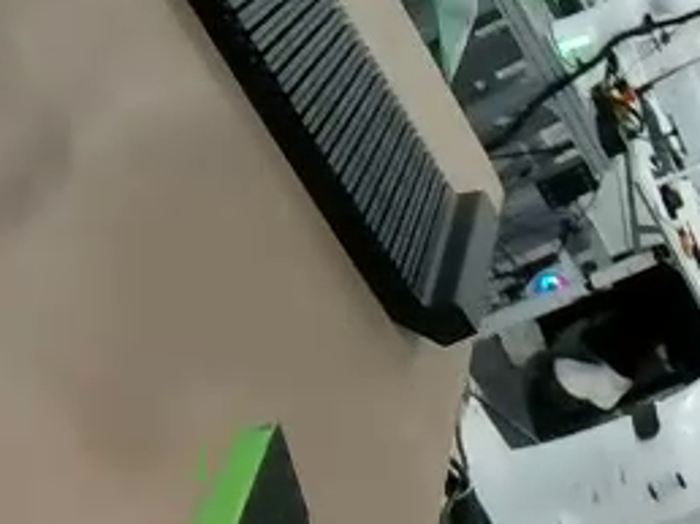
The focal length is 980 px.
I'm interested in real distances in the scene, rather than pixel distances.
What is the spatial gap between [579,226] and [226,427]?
99.58 inches

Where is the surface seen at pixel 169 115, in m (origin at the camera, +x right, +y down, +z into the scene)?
(-0.100, -0.079, 0.534)

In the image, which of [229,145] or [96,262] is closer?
[96,262]

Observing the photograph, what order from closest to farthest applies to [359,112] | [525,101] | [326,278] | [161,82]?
[161,82] < [326,278] < [359,112] < [525,101]

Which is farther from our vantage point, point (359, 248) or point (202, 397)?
point (359, 248)

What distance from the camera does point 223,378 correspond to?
491 millimetres

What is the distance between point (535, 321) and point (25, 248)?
3.008 m

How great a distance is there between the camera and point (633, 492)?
886 mm

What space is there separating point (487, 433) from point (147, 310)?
65.6 centimetres

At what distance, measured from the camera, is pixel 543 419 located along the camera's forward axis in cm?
325.3

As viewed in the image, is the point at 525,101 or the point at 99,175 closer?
the point at 99,175

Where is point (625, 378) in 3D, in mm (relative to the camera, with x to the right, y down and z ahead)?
(906, 400, 3181)

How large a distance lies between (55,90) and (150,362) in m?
0.135

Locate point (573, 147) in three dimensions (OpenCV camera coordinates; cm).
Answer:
(58.6, -29.6, 252.5)

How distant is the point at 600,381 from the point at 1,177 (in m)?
2.953

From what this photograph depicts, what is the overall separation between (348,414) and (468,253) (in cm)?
20.0

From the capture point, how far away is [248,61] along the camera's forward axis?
2.002ft

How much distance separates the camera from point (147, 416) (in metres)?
0.429

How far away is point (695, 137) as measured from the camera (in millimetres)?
2534

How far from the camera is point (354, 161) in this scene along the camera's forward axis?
0.672 m

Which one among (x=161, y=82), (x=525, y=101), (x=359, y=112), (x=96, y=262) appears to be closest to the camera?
(x=96, y=262)

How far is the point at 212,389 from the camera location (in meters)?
0.479

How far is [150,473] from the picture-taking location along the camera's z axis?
0.417 metres
